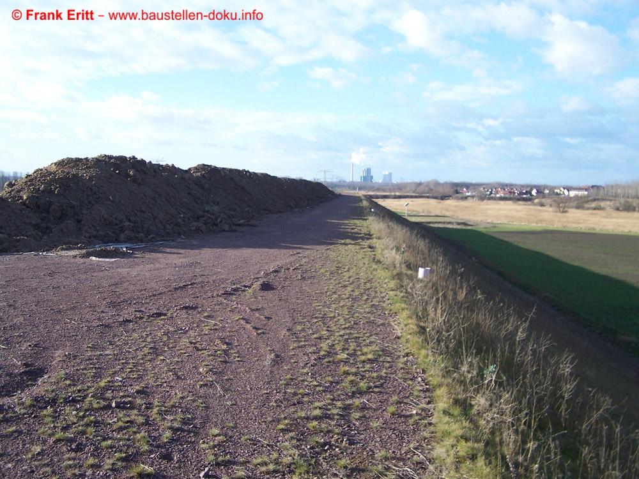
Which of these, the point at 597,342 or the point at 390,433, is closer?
the point at 390,433

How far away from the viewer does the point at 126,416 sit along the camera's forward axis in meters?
3.95

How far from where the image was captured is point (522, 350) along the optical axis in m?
7.04

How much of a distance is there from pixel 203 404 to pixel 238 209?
21134mm

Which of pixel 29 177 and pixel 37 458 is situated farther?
pixel 29 177

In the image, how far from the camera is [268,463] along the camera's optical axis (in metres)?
3.52

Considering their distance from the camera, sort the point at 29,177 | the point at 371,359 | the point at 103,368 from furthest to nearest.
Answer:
the point at 29,177, the point at 371,359, the point at 103,368

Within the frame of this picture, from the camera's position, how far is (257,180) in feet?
123

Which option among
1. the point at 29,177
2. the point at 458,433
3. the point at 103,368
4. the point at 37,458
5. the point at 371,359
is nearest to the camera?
the point at 37,458

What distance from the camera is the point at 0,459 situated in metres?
3.25

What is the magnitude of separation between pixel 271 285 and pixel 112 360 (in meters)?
4.46

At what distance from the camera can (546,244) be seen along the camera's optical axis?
44594 mm

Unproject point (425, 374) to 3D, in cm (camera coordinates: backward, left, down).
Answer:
(-534, -122, 156)

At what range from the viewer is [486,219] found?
73250 millimetres

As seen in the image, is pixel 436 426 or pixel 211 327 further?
pixel 211 327

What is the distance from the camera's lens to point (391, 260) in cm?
1213

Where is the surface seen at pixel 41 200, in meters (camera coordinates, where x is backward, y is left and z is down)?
(-13.38, 8.01, -1.13)

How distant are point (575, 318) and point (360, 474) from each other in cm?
1830

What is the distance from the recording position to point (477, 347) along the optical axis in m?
6.71

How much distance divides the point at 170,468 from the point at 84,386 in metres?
1.54

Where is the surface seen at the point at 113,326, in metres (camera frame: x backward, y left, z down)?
(-6.18, 2.74, 1.15)

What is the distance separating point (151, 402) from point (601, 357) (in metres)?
13.1

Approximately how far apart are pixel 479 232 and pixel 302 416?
5210cm
